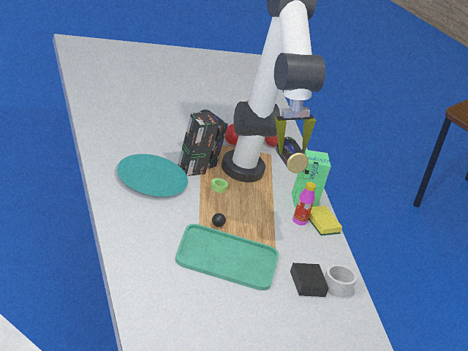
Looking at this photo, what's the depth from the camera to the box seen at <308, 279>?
It's about 14.1 feet away.

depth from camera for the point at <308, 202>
Approximately 14.9 feet.

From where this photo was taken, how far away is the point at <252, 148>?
Depth: 15.3 feet.

